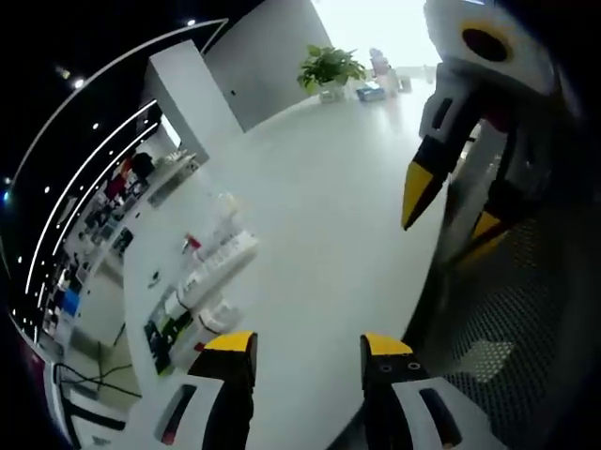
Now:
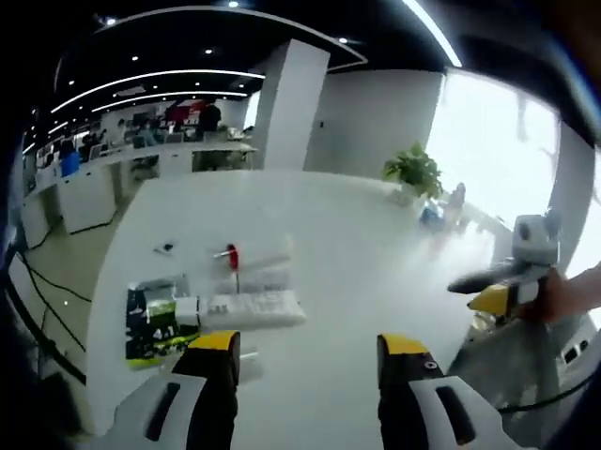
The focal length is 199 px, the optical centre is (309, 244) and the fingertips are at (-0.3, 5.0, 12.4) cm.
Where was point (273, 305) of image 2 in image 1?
[229, 251]
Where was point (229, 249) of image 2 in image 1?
[187, 238]
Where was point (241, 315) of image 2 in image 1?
[208, 278]
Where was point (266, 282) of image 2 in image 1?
[220, 239]
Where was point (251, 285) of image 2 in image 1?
[210, 249]
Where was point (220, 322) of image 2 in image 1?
[199, 296]
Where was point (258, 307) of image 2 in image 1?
[217, 261]
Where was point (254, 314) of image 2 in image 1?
[216, 269]
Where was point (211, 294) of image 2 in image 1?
[184, 279]
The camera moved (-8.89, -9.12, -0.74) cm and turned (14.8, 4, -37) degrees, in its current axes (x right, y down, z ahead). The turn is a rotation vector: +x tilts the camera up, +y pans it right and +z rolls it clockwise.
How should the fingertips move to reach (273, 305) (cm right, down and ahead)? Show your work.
Same point in image 1: (229, 251)
Lens distortion: small
Without the rotation = (229, 251) rotated by (-14.8, -4, 37) degrees = (209, 244)
Shift in x = 209 - 273 = -64 px
Pixels from centre = 209 - 309 = -100 px
Depth = (focal length * move right - pixels from centre * move ahead) / shift = (199 * (-8.89) - (-100) * (-0.74)) / (-64) = (-1769.11 - 74) / (-64) = -1843.11 / (-64) = 28.8 cm
Right of the camera: about -5.5 cm
Down from the camera: about 9.2 cm
From the fingertips = (right, down, depth) - fingertips = (-5.5, 9.2, 28.8) - (-0.3, 5.0, 12.4) = (-5.2, 4.2, 16.4) cm
Between the fingers? no
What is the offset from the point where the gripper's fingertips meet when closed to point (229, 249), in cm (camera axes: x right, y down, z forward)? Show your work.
Same point in image 1: (187, 238)
Lens distortion: too large to triangulate
Depth: about 33.8 cm
Right of the camera: about -14.5 cm
Down from the camera: about 1.0 cm
From the fingertips = (right, down, depth) - fingertips = (-14.5, 1.0, 33.8) - (-0.3, 5.0, 12.4) = (-14.2, -4.0, 21.4) cm
Between the fingers? no
